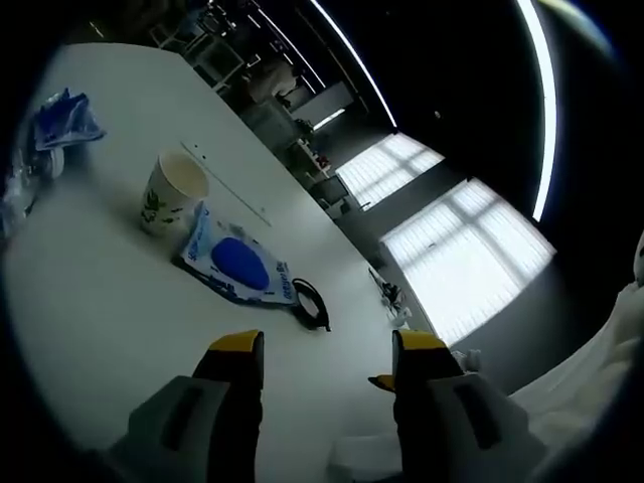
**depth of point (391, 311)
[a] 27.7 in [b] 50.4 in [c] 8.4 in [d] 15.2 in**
b

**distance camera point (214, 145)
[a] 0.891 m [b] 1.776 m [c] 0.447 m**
c

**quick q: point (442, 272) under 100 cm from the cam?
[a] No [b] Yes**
a

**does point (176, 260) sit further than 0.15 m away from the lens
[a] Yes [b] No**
a

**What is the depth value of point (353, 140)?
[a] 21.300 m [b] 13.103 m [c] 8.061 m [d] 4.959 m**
d

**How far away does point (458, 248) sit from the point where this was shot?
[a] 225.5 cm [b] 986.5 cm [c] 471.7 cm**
a

